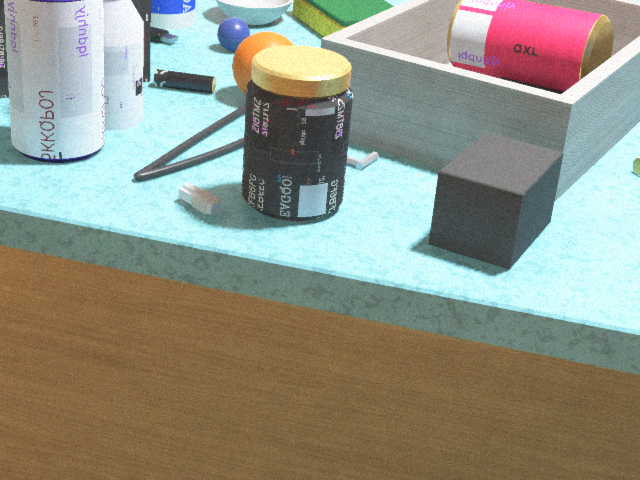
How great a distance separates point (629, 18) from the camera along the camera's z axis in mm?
1029

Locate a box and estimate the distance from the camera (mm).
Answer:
(495, 199), 706 mm

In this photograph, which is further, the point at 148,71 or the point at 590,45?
the point at 148,71

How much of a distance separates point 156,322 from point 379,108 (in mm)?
1083

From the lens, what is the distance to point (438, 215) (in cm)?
73.0

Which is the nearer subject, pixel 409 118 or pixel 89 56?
pixel 89 56

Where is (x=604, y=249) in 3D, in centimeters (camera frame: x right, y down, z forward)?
(18.8, 0.6, 75.6)

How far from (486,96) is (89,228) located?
0.958 feet

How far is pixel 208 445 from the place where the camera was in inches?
62.98

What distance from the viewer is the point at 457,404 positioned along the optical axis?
173.2cm

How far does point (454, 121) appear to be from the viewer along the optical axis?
831 millimetres

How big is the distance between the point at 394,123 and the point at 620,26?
29.8 centimetres

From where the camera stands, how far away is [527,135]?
0.805m

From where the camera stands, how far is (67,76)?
77.8cm

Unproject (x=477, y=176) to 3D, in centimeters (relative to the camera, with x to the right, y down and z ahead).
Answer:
(9.8, -4.0, 71.4)

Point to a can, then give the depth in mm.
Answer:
(528, 41), 910 mm

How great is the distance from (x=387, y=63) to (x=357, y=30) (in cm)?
6.1

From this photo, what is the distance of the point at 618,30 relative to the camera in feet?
3.405

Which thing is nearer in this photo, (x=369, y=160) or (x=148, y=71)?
(x=369, y=160)
